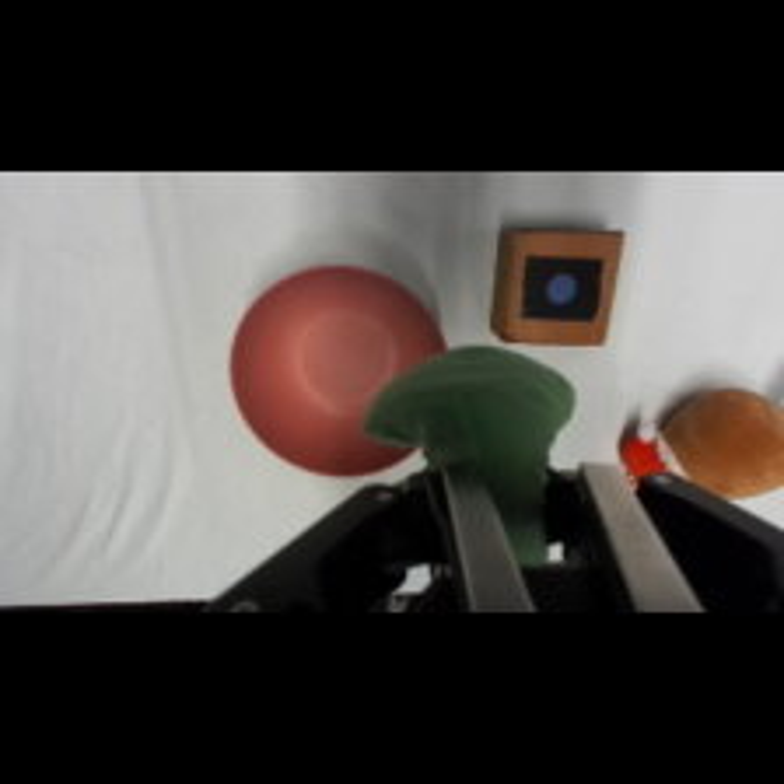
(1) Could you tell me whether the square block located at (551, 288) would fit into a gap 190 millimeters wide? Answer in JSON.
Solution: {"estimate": true}
